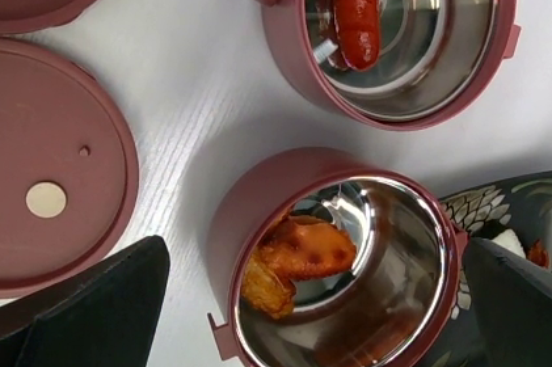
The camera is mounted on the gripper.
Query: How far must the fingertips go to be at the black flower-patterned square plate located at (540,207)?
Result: 344 millimeters.
